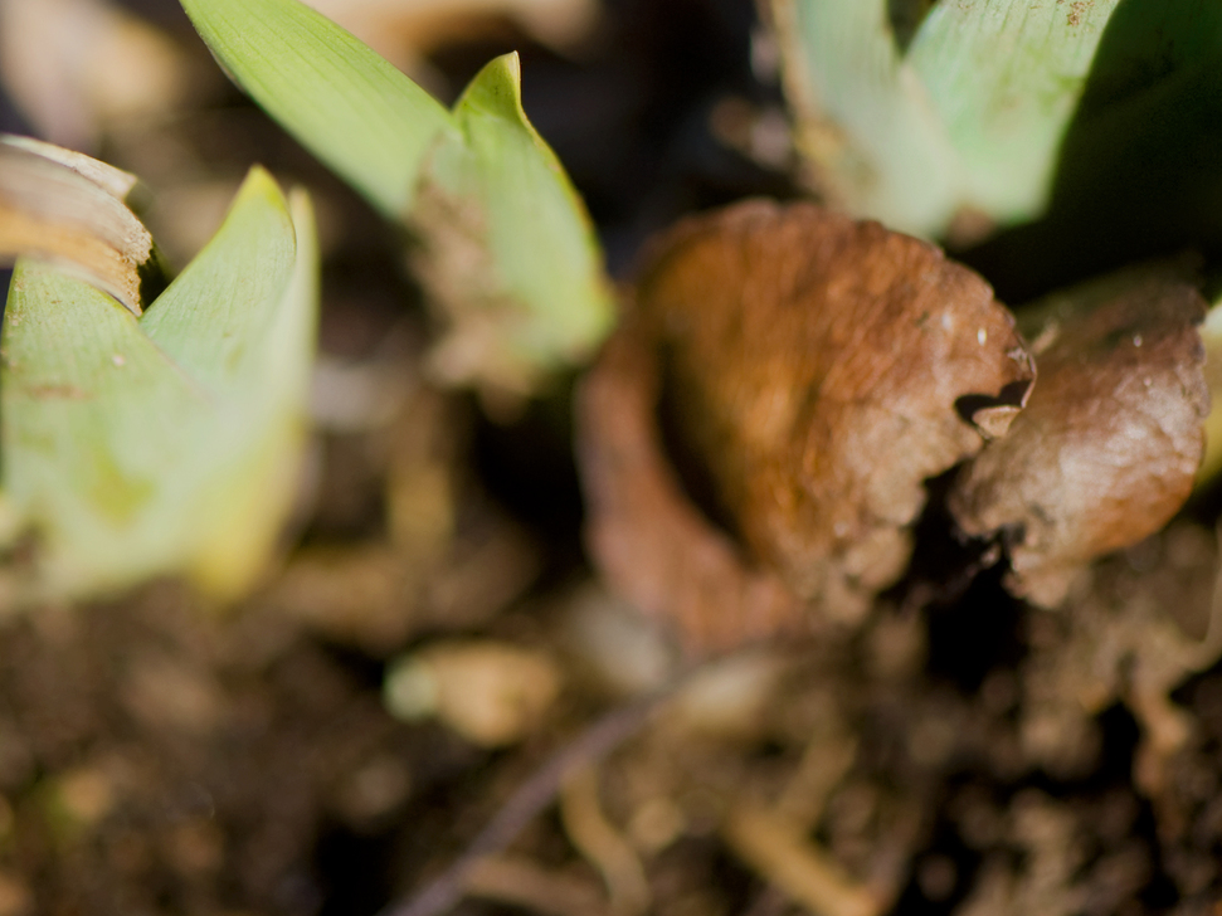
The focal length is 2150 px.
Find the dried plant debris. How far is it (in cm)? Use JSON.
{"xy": [784, 414], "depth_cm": 13.4}
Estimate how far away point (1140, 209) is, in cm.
13.6
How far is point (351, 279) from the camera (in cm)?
18.5
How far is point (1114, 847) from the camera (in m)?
0.149
